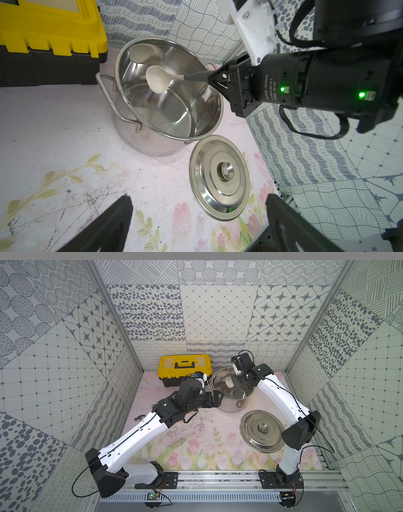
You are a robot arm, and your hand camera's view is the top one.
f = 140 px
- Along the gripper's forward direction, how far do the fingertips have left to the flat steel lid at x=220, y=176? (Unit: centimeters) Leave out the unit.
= 28.5
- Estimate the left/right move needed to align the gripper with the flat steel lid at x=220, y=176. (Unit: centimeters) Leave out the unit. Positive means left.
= -7.4
